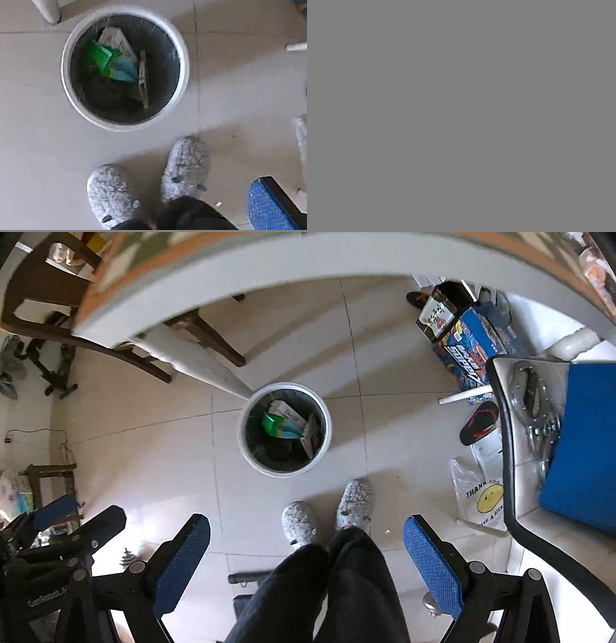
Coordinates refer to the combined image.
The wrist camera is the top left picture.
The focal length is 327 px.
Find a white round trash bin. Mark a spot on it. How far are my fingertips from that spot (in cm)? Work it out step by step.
Where the fingertips would meet: at (109, 166), depth ≈ 13.1 cm
White round trash bin: at (175, 46), depth ≈ 64.9 cm
Forward = object depth - fingertip depth = 64.9 - 13.1 = 51.8 cm
Right of the fingertips ≈ 13.4 cm
Down from the fingertips ≈ -10.5 cm
Straight-line distance = sqrt(forward^2 + right^2 + down^2) = sqrt(51.8^2 + 13.4^2 + (-10.5)^2) = 54.5 cm
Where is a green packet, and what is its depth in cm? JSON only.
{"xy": [101, 57], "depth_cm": 67.3}
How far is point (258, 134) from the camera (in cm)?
91.9
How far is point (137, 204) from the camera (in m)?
0.789
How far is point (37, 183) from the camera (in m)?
0.860
